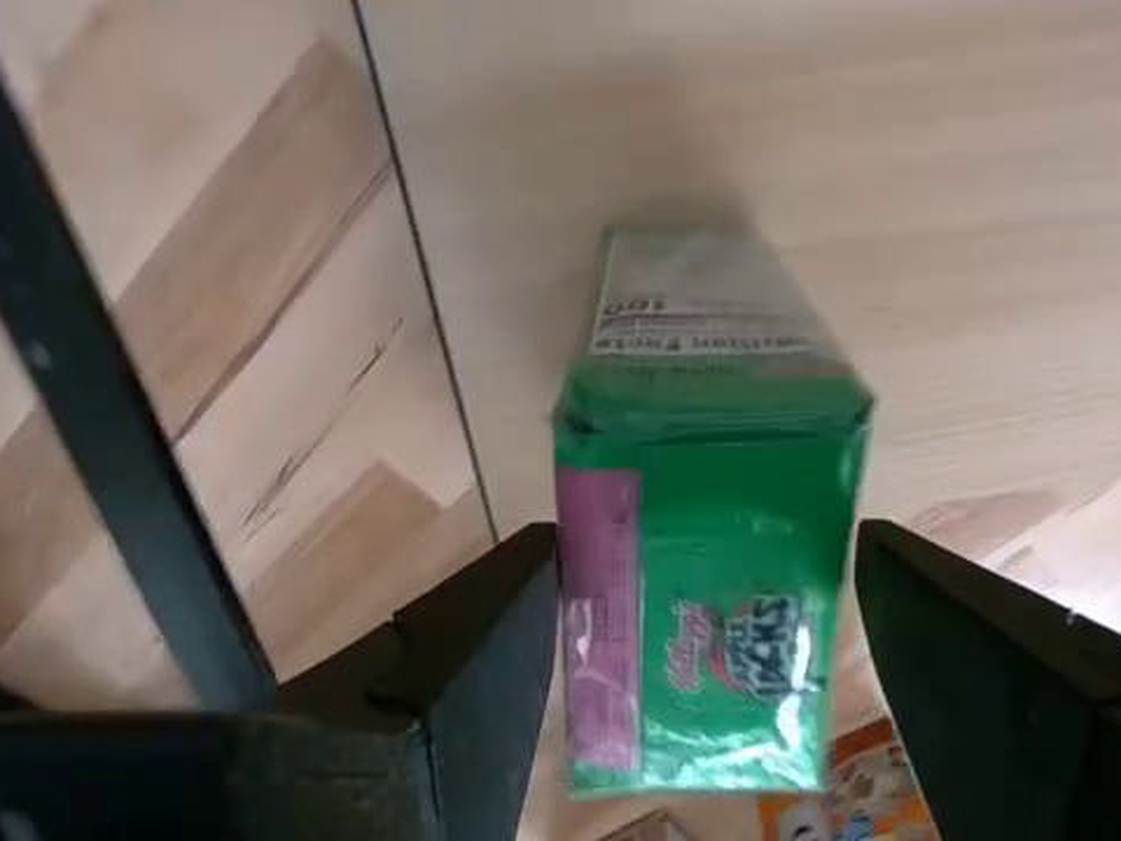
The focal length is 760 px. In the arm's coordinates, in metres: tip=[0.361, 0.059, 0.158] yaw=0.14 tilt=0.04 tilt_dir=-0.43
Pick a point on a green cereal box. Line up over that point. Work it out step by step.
Green cereal box: at (706, 582)
Spot straight below the gripper: (720, 550)
Error right in the picture ≈ -0.003 m
Error up in the picture ≈ -0.001 m
Picture right, in the arm's axes = (cos(yaw), sin(yaw)) = (cos(0.14), sin(0.14)) = (0.990, 0.140)
Picture up, in the arm's axes = (-sin(yaw), cos(yaw)) = (-0.140, 0.990)
Move = error right × picture right + error up × picture up = -0.003 × (0.990, 0.140) + (-0.001) × (-0.140, 0.990) = (-0.003, -0.001) m
Target = tip + move = (0.361, 0.059) + (-0.003, -0.001) = (0.358, 0.058) m
Length of the move = √((-0.003)² + (-0.001)²) = 0.003 m
Lined up before the move (within 0.02 m)? 0.003 < 0.02, so yes
